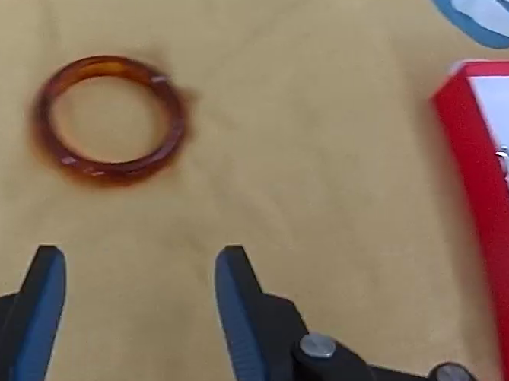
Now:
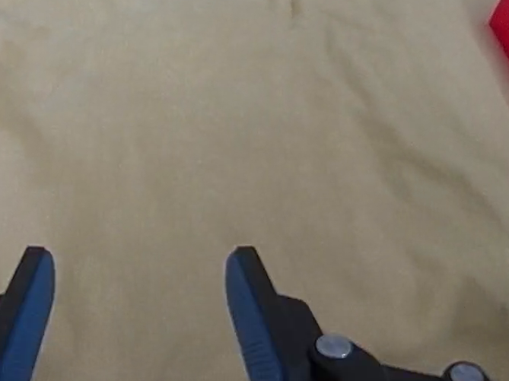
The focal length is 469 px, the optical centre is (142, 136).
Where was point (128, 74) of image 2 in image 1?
out of view
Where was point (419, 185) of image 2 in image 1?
hidden
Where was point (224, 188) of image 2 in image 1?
out of view
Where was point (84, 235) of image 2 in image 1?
out of view
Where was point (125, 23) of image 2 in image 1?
out of view
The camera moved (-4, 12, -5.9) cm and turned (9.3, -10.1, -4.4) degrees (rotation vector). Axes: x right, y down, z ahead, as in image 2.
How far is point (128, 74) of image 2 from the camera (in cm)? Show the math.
In image 1: out of view, so can't triangulate
Depth ~ 26.1 cm
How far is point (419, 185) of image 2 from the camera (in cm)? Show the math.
In image 1: hidden, so can't triangulate
Depth ~ 20.9 cm
